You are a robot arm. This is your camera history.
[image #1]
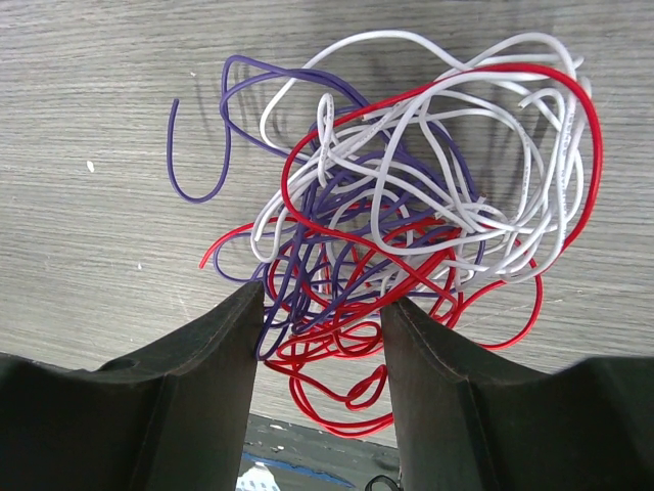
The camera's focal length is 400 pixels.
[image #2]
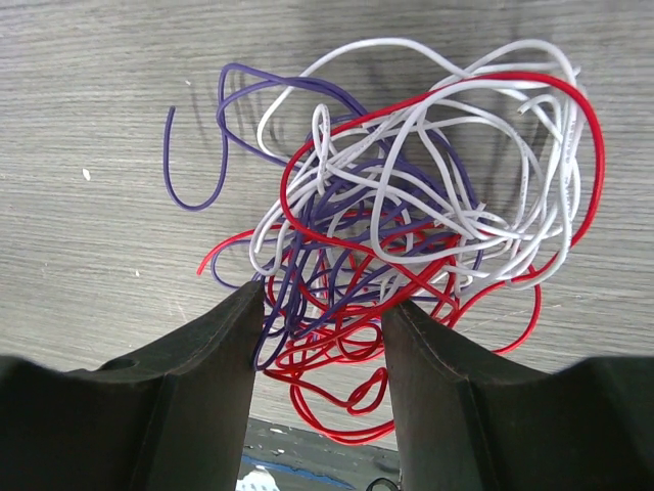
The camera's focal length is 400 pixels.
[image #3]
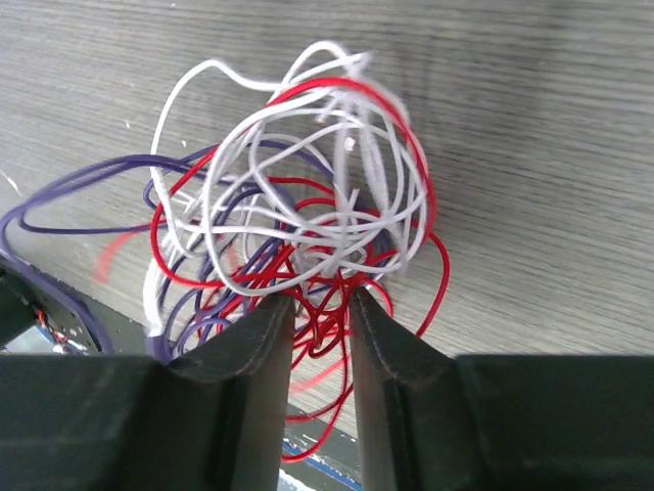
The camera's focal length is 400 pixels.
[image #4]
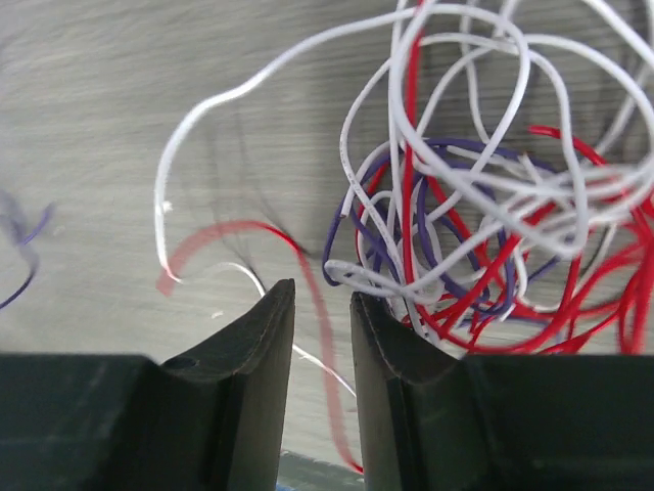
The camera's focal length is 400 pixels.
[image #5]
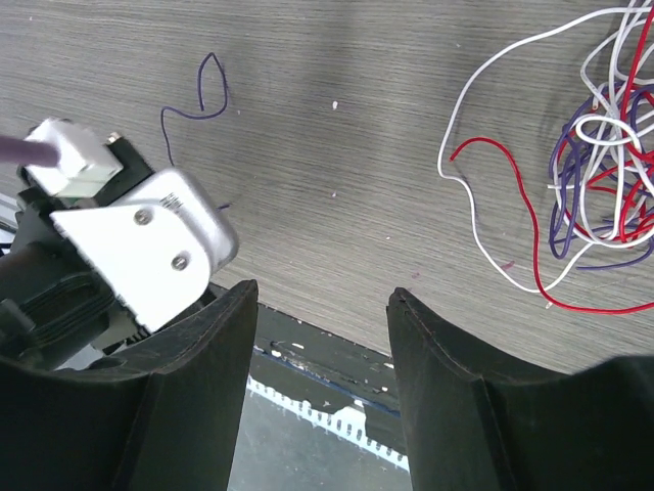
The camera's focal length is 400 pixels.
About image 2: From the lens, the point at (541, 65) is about 11.2cm away.
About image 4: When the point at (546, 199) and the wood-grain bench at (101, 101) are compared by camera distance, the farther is the wood-grain bench at (101, 101).
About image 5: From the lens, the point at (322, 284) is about 33.2cm away.
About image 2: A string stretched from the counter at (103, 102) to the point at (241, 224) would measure 7.7cm.
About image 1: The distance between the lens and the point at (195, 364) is 7.5cm.
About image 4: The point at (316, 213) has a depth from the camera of 14.6cm.
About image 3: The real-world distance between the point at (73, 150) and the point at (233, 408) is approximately 22.1cm.
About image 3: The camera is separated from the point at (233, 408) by 5.5cm.
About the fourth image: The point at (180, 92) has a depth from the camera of 13.6cm.
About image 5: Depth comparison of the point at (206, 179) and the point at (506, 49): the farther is the point at (206, 179).
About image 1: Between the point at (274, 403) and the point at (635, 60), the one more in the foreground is the point at (635, 60).
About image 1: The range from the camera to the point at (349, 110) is 13.7cm.
